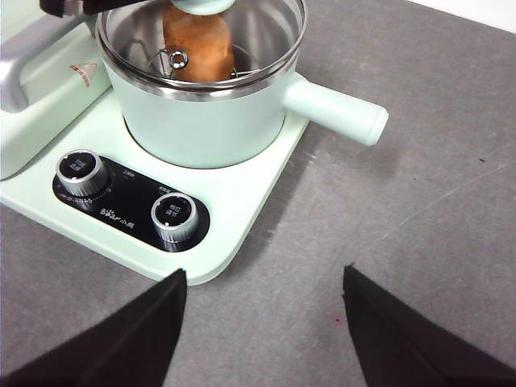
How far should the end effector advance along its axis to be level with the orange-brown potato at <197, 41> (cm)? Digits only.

19

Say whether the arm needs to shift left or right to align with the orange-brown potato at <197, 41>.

left

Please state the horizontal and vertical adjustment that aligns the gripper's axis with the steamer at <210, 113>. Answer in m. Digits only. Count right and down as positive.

[-0.04, -0.03]

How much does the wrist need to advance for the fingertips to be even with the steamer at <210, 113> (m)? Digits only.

0.16

